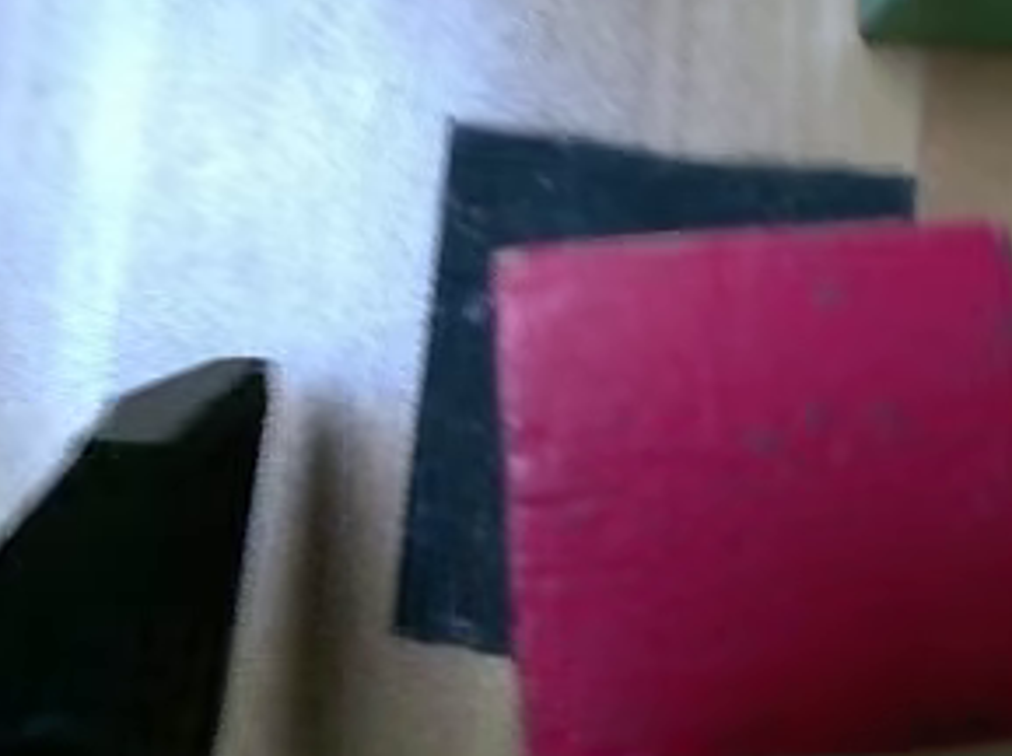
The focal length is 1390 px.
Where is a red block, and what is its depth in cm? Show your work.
Position in the image: (772, 530)
Endpoints: (755, 232), (787, 752)
Size in the image = √((787 − 755)² + (752 − 232)²) = 521 px
True size ≈ 4.0 cm
Depth = focal length × true size ÷ size in the image = 1390 × 4.0 ÷ 521 = 10.7 cm
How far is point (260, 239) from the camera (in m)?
0.144
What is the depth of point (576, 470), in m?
0.107
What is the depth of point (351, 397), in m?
0.143
